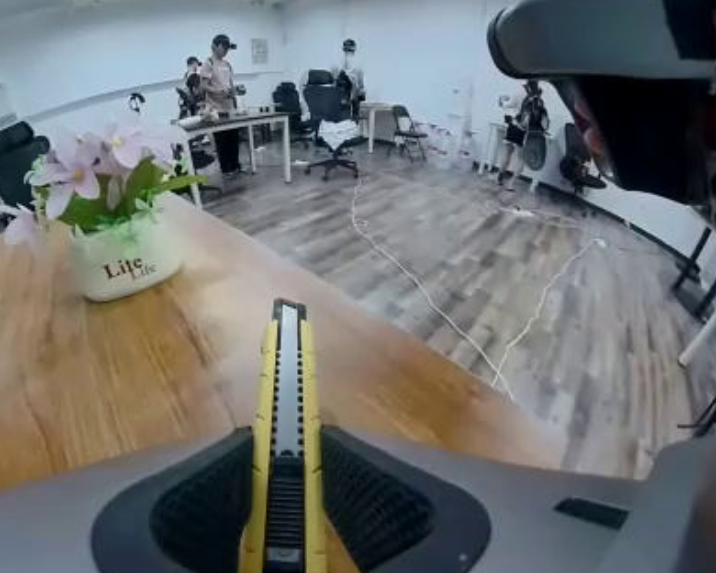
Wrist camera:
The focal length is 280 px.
Prompt: Point (369, 191) and the knife: which one is nearer to the camera? Reply in plain English.
Response: The knife is closest.

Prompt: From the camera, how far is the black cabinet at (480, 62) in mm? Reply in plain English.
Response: There isn't a black cabinet in this view.

Prompt: From this vantage point, how far off is point (92, 421) in mm? Reply in plain English.
Response: About 123 mm.

Prompt: Point to any tabletop.
Response: (100, 366)

